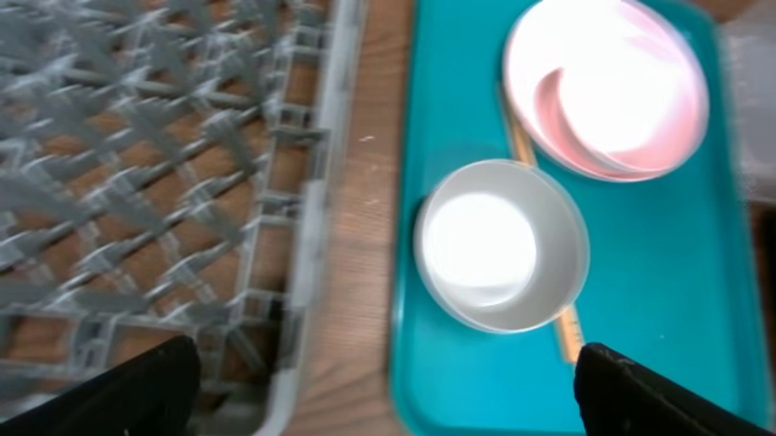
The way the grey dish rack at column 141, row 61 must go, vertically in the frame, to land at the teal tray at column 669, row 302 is down.
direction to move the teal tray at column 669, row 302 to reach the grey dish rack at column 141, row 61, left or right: left
